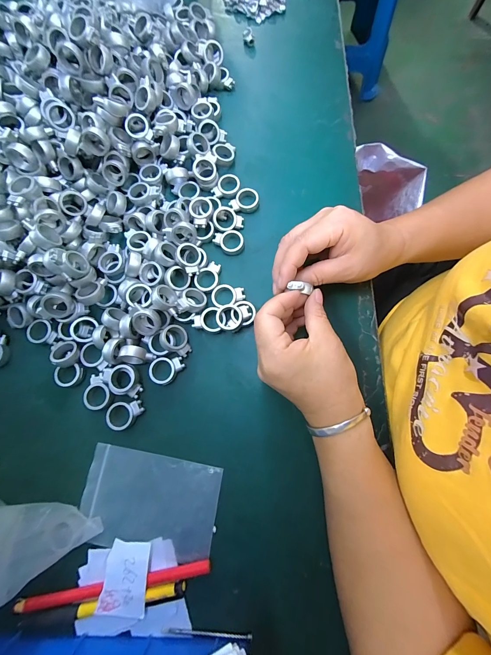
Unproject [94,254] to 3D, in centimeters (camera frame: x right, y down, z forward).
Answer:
(-16.4, -8.2, 29.9)

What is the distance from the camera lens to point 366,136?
41.86 inches

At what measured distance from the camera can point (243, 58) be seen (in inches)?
13.52

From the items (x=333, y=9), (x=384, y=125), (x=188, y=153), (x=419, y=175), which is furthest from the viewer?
(x=384, y=125)

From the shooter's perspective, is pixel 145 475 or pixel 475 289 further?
pixel 145 475

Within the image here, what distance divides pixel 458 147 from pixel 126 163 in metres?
1.353

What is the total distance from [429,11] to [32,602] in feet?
6.846

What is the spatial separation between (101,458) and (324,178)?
0.377 m

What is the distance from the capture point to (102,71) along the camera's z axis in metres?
0.282

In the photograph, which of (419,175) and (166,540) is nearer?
(166,540)

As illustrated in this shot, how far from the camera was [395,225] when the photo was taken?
0.246 m

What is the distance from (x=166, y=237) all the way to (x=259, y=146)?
165 mm

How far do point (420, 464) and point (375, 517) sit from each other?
4.8 cm

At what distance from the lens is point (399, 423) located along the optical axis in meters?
0.223

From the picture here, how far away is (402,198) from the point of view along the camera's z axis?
1.953ft

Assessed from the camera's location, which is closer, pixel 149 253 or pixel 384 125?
pixel 149 253

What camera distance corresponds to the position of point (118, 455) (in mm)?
275

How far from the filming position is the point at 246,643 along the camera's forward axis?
247 millimetres

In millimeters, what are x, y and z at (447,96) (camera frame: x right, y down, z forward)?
(866, -999, 1077)

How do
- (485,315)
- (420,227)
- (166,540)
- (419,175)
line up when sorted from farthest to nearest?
(419,175)
(166,540)
(420,227)
(485,315)

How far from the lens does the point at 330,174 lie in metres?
0.307

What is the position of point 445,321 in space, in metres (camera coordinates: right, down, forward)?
(0.156, -0.006, 0.210)

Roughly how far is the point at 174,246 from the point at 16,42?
276 mm
